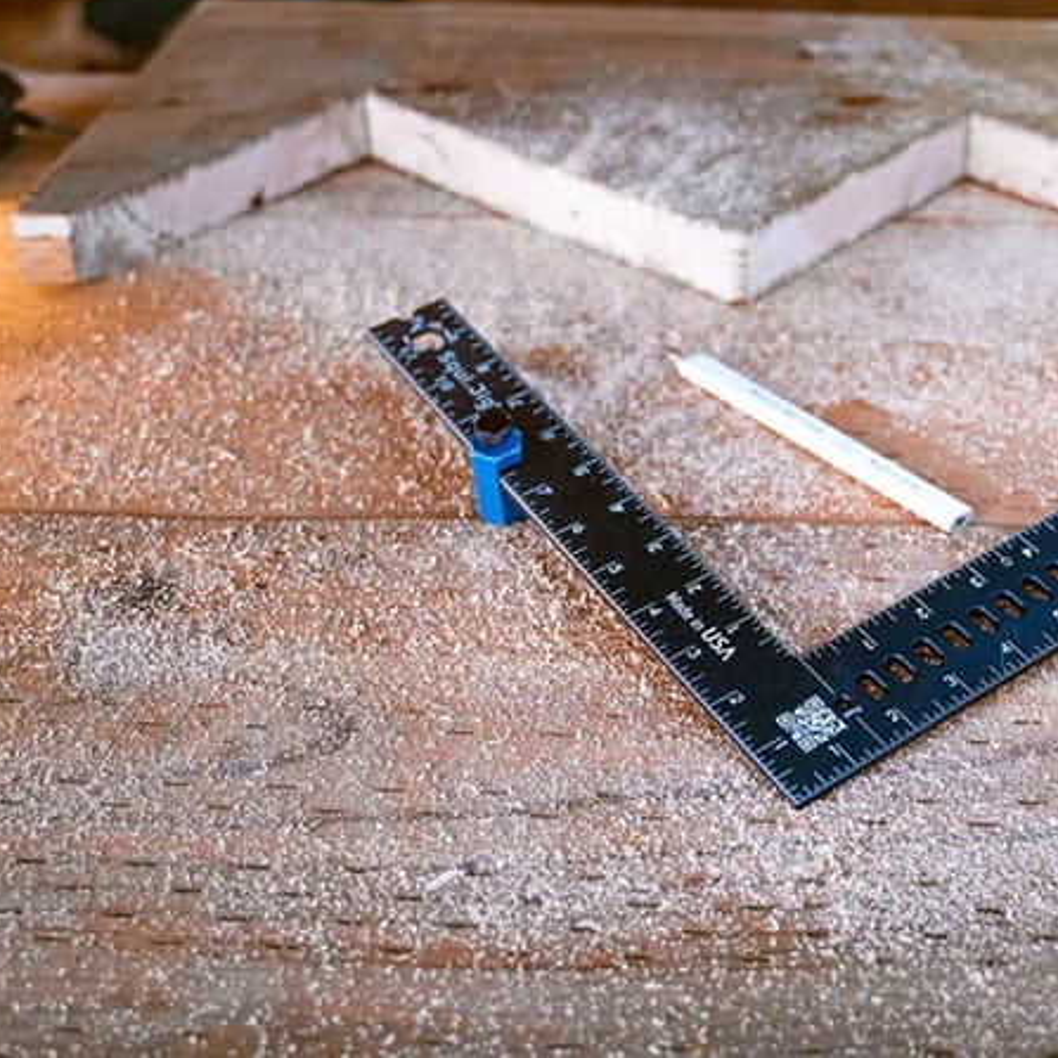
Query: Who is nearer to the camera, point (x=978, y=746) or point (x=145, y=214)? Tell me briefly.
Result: Point (x=978, y=746) is nearer the lens.
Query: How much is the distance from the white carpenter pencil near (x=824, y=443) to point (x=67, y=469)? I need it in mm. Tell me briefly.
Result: Roughly 319 mm.
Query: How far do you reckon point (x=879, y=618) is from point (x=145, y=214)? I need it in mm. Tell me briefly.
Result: roughly 434 mm
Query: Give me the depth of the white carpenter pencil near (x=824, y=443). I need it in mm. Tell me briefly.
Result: Close to 1109 mm.
